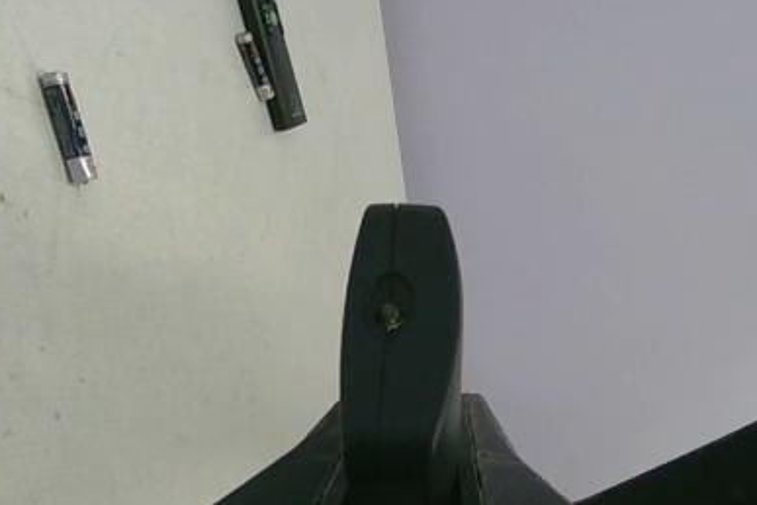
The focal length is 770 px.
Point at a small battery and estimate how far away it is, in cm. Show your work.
Position in the image: (53, 83)
Edge pixels: (51, 73), (85, 183)
Apparent size = √((85 − 51)² + (183 − 73)²) = 115 px
Real size ≈ 4.3 cm
Distance from the camera = focal length × real size / apparent size = 770 × 4.3 / 115 = 28.8 cm
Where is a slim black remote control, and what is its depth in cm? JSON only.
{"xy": [263, 47], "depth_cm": 49.7}
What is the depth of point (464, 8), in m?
0.892
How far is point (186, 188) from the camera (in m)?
0.395
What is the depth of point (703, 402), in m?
0.812
